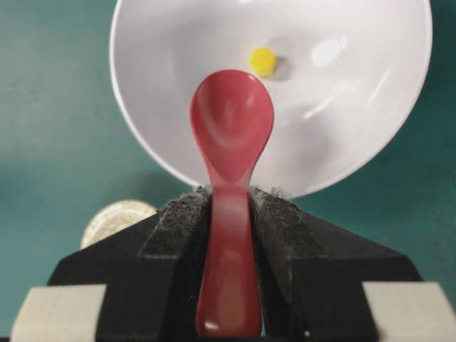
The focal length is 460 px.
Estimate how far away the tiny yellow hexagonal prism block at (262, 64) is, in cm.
25.4
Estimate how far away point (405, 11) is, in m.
0.224
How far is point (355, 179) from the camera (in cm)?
27.5
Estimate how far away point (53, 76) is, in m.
0.315
